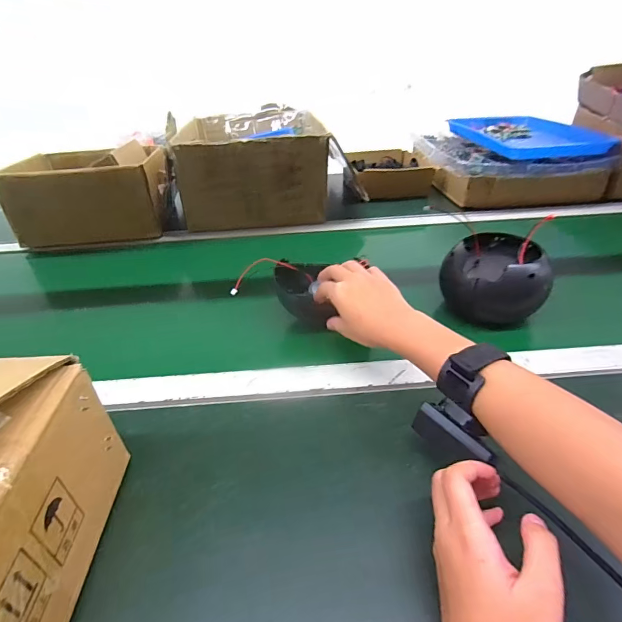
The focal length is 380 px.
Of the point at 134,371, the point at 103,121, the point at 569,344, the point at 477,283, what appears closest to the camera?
the point at 477,283

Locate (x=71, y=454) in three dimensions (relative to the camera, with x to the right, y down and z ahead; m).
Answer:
(-0.170, 0.102, 0.263)

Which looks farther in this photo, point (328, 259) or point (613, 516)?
point (328, 259)

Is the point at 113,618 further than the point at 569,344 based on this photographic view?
No

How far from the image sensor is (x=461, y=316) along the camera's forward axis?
1.707 feet

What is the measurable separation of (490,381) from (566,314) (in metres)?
0.959

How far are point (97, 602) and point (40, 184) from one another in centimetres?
73.4

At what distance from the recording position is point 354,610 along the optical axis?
0.267 metres

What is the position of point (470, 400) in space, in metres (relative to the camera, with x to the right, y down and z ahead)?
(0.121, 0.069, 0.297)

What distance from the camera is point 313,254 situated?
2.997 ft

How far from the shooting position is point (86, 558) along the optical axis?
0.900ft

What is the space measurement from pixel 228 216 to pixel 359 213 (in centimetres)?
44.2

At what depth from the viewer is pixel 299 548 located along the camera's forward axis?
0.298 m

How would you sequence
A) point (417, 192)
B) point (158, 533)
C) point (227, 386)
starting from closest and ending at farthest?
point (158, 533), point (227, 386), point (417, 192)

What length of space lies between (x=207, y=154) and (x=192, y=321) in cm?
36.9

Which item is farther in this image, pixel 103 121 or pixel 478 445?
pixel 103 121

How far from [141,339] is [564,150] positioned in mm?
1042

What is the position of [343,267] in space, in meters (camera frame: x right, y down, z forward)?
(0.037, -0.051, 0.459)

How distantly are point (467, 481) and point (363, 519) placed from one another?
0.102 m

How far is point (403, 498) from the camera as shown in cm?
32.9

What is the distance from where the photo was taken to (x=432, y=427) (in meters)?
0.338

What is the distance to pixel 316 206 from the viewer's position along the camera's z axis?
0.807 meters

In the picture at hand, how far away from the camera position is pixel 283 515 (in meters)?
0.318
